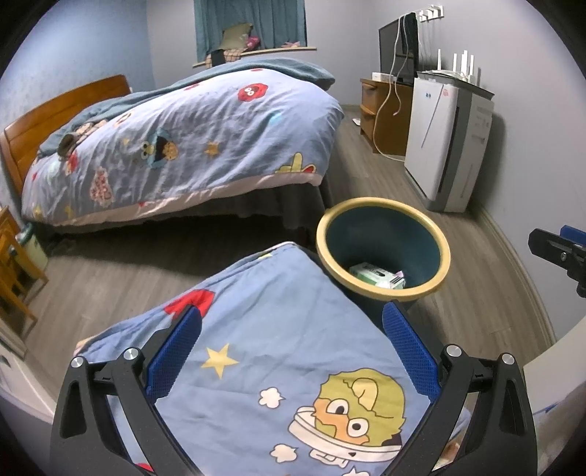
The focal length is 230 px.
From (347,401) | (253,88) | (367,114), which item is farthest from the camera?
(367,114)

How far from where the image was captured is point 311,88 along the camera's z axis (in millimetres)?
453

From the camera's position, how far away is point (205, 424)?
203mm

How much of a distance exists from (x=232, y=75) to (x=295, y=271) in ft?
1.967

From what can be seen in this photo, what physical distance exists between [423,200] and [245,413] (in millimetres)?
1050

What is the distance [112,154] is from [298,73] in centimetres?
67.7

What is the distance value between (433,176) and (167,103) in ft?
3.418

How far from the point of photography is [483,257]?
65.4 cm

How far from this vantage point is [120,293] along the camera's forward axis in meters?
0.636

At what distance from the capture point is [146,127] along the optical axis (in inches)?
20.22

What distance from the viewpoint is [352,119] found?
2088mm

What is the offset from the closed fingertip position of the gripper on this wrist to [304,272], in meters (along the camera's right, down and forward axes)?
(0.020, 0.016, 0.245)

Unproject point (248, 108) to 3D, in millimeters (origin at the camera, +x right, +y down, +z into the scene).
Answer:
(-105, -310, 454)

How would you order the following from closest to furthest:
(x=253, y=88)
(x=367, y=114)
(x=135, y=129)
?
1. (x=253, y=88)
2. (x=135, y=129)
3. (x=367, y=114)

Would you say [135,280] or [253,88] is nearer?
[253,88]

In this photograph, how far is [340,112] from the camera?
44.5 centimetres

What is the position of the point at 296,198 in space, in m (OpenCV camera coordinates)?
(0.009, -0.115, 0.587)

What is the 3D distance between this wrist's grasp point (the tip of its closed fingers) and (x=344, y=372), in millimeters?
193

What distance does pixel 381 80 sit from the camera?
1030mm

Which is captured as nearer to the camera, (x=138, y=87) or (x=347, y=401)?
(x=347, y=401)

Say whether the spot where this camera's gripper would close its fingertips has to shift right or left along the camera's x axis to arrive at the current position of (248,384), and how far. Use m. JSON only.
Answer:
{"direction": "left", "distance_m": 0.058}

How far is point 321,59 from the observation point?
2143 mm

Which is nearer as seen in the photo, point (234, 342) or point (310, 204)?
point (234, 342)

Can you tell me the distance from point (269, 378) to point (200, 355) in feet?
0.350

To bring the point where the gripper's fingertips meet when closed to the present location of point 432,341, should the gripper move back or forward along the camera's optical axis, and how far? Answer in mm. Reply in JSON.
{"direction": "back", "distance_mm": 58}

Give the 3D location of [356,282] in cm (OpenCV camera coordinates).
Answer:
(9.3, 6.0, 32.1)

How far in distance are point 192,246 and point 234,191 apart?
0.401 m
